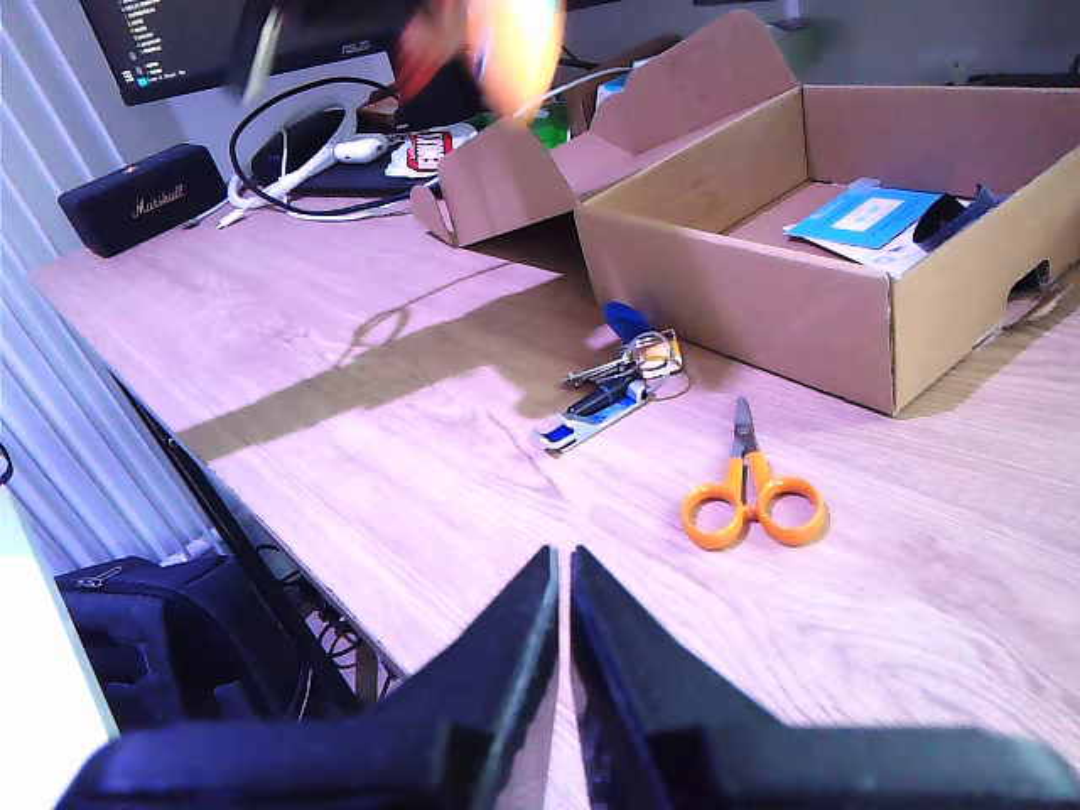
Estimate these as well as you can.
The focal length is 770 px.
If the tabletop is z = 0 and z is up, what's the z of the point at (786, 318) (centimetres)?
3.6 cm
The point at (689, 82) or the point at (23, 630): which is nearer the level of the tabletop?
the point at (23, 630)
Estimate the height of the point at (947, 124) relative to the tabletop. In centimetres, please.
4.9 cm
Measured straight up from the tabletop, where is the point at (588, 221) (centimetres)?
6.2 cm
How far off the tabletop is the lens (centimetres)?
22.3 cm
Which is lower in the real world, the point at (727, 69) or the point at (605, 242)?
the point at (605, 242)
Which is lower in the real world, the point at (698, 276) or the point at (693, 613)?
the point at (693, 613)
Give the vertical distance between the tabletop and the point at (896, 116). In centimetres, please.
5.3 cm
